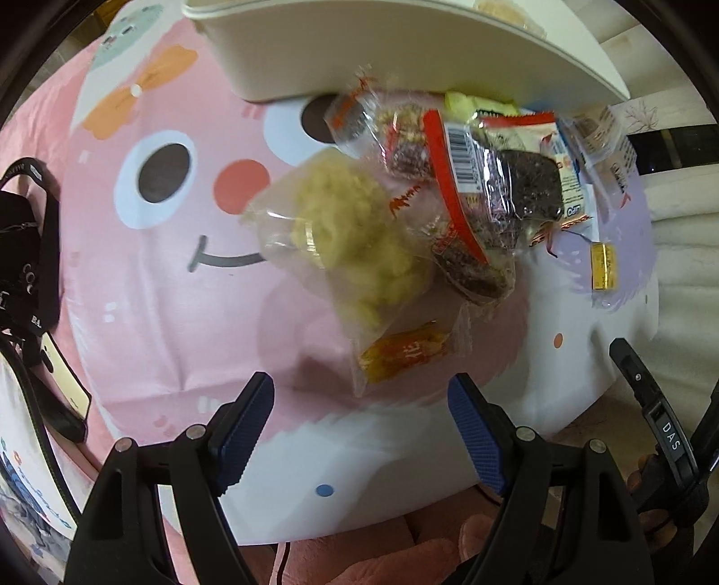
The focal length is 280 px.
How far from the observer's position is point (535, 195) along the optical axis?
11.2 cm

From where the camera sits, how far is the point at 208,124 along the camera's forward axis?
12.4 centimetres

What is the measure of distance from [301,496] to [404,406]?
9.6 centimetres

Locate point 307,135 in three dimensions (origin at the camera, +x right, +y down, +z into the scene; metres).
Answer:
(-0.029, -0.098, 0.136)

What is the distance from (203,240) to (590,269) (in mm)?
297

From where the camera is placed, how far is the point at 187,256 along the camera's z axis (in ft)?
0.429

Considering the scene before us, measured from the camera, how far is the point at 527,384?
0.176 m

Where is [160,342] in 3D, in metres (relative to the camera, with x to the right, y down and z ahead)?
(-0.116, 0.022, 0.132)

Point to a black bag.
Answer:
(22, 251)

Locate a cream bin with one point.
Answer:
(314, 49)

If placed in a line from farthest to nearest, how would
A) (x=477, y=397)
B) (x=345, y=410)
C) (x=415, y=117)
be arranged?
(x=345, y=410)
(x=415, y=117)
(x=477, y=397)

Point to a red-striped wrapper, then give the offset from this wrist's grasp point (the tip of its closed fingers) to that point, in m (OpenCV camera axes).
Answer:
(489,198), offset (0.067, -0.089, -0.010)

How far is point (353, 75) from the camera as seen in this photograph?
0.380 feet

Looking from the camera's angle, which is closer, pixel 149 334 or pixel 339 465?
pixel 149 334

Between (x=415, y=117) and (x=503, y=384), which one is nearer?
(x=415, y=117)

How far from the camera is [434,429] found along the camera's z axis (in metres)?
0.165

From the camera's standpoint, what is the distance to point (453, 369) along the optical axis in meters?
0.163

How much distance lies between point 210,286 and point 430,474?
0.190 meters

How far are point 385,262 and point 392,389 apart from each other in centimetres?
7.9

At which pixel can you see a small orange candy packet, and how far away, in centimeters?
(404, 353), 13.5 centimeters

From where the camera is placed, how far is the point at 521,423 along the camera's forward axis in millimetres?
180
